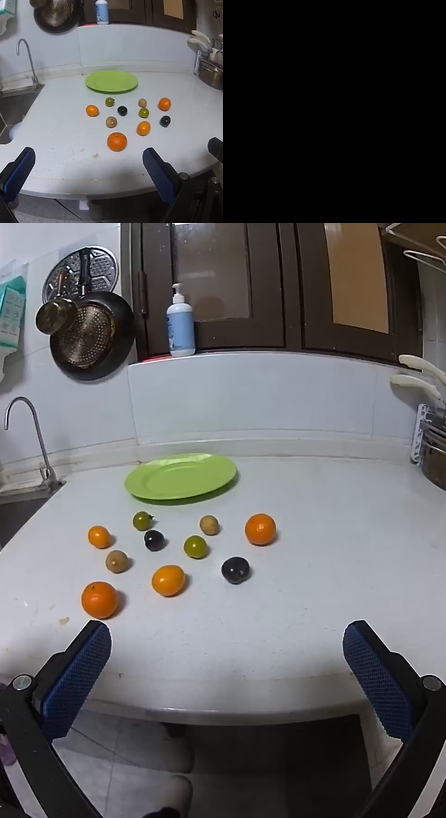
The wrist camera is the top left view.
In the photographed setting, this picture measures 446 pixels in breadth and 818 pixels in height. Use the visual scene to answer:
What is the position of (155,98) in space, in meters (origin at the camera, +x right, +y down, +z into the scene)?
(0.164, -0.048, 0.460)

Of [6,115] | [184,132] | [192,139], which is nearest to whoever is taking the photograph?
[192,139]

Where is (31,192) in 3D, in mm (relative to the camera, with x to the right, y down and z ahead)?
(-145, 159, 180)

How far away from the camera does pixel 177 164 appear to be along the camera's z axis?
0.239 meters

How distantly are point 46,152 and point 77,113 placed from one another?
154 mm

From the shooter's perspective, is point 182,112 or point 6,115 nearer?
point 182,112

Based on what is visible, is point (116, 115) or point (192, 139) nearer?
point (192, 139)

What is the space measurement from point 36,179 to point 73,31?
1.980ft

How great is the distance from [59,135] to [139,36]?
1.923ft

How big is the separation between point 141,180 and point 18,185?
8.31 inches

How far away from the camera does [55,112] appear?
1.244 feet

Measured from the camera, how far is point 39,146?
0.880 ft

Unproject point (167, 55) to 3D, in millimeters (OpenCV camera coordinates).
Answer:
(330, -316, 653)

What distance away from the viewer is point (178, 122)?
13.81 inches

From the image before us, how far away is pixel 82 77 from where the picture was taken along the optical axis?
61.3 cm

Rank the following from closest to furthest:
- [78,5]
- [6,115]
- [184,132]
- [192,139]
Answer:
[192,139] → [184,132] → [78,5] → [6,115]

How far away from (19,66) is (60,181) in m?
0.653

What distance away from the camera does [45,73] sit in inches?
23.54

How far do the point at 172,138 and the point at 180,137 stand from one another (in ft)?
0.089

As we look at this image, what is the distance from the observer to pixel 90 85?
0.492 metres

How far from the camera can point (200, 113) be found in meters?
0.387

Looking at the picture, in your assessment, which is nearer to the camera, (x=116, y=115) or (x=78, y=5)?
(x=116, y=115)

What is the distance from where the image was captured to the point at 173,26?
23.96 inches
